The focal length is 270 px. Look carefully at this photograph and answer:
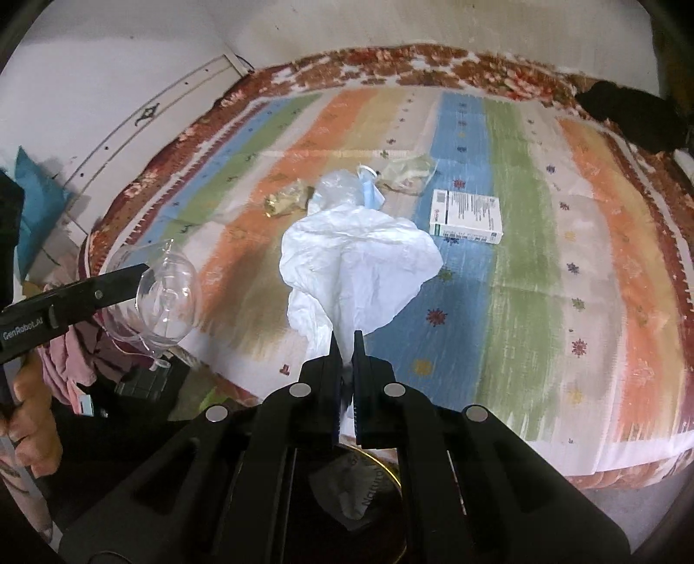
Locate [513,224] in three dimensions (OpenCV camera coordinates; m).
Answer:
(0.244, -0.072, 0.324)

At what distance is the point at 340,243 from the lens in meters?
0.12

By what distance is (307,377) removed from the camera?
87 millimetres

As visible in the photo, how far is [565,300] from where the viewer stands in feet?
0.81

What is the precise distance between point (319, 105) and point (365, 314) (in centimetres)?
78.3

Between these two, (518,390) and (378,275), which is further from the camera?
(518,390)

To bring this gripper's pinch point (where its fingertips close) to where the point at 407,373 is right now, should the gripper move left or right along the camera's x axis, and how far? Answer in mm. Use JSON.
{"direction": "right", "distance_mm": 62}

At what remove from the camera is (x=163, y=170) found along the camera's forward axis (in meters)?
0.71

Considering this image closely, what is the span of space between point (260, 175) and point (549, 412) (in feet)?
2.04

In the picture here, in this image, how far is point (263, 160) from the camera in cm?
55.7

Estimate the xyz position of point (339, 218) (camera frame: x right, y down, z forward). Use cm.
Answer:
(-0.2, -3.0, 13.9)

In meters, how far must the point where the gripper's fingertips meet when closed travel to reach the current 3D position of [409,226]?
0.07

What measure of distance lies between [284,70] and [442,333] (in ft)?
4.25

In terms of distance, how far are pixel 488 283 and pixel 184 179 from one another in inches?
30.38

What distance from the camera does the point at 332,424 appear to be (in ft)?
0.22

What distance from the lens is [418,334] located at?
0.27 m

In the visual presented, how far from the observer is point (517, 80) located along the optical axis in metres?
0.57

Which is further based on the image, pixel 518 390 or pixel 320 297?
pixel 518 390

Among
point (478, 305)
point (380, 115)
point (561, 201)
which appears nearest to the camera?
point (478, 305)

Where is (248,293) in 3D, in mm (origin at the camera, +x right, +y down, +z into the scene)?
(-131, 26, 351)

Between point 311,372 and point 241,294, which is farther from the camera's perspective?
point 241,294

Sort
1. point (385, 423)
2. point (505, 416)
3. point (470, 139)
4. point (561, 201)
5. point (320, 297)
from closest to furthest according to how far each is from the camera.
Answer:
point (385, 423)
point (320, 297)
point (505, 416)
point (561, 201)
point (470, 139)

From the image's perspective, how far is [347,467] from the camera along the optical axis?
39.4 centimetres

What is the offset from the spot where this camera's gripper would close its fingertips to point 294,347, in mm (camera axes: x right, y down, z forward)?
(-57, 46, 163)

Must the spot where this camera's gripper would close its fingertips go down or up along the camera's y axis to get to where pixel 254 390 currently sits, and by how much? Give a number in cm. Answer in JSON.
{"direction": "down", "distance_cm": 9.7}

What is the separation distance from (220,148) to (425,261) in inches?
30.85

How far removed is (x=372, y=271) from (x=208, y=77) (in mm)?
1447
